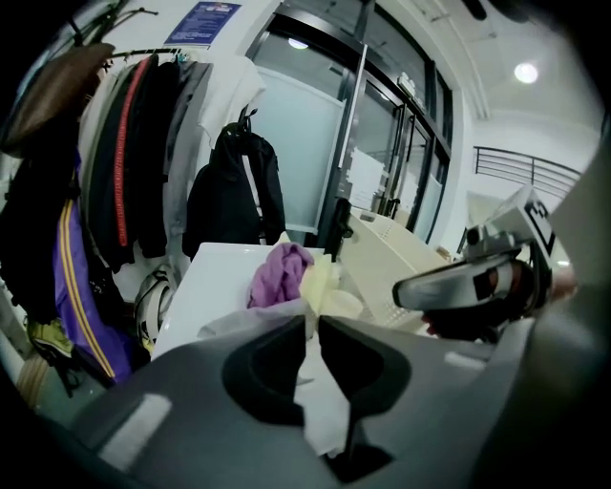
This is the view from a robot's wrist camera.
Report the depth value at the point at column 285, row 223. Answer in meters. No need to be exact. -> ~1.2 m.
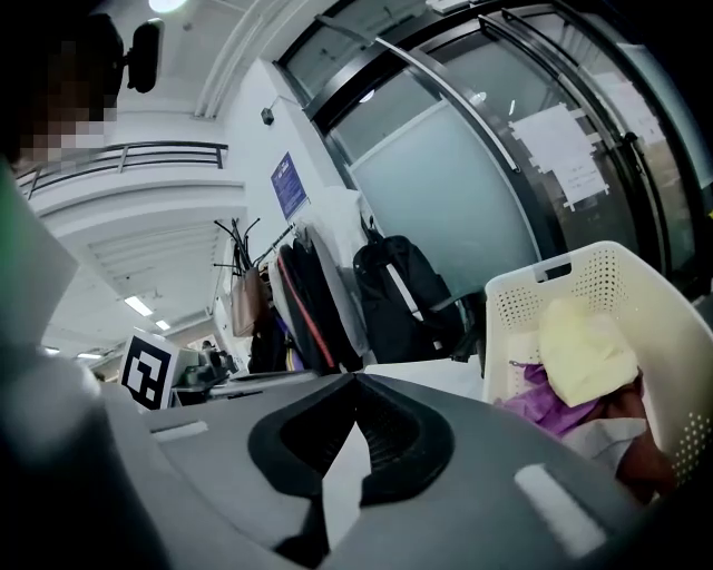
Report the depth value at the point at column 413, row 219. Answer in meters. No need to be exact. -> ~1.0 m.
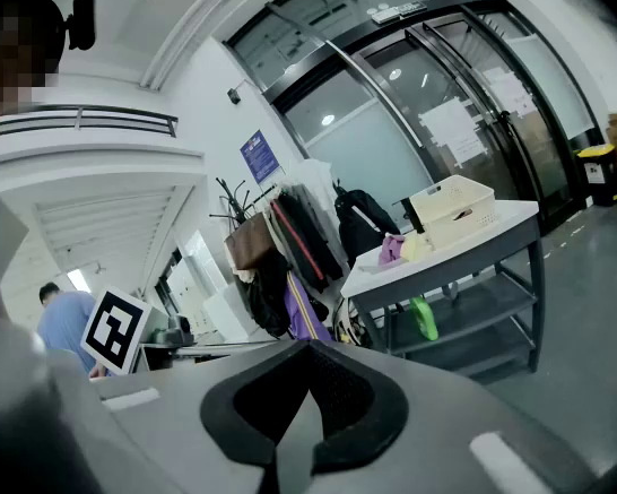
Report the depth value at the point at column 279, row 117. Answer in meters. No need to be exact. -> ~1.6 m.
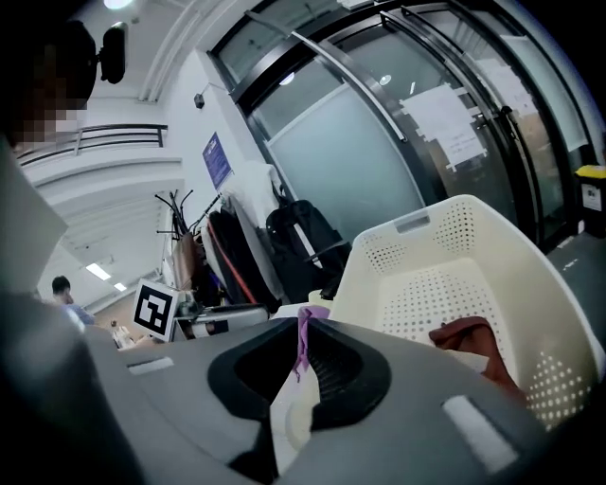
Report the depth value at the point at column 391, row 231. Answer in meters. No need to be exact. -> ~0.3 m.
